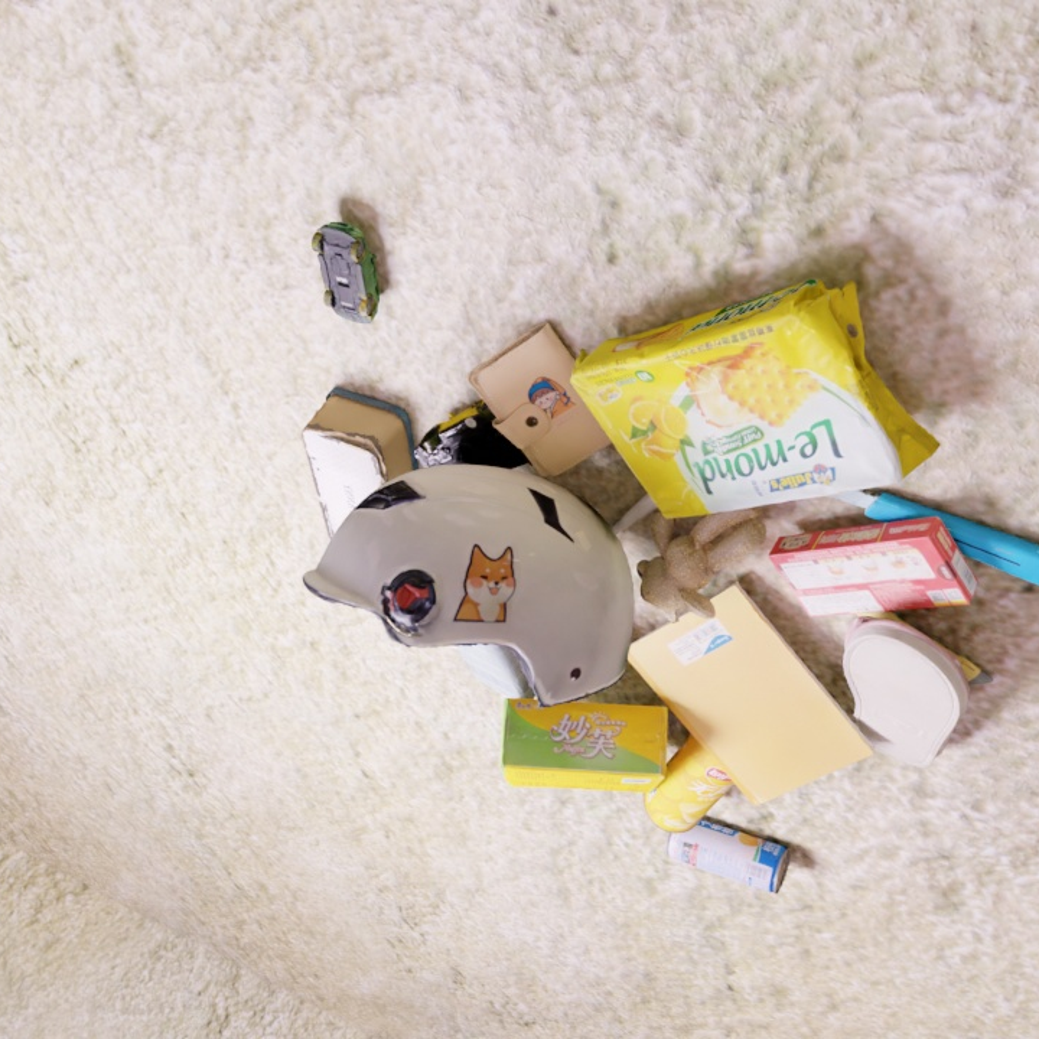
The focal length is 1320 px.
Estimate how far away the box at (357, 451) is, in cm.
124.4
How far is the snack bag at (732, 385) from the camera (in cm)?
96.5
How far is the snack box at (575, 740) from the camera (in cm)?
132.2
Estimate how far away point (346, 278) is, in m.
1.044
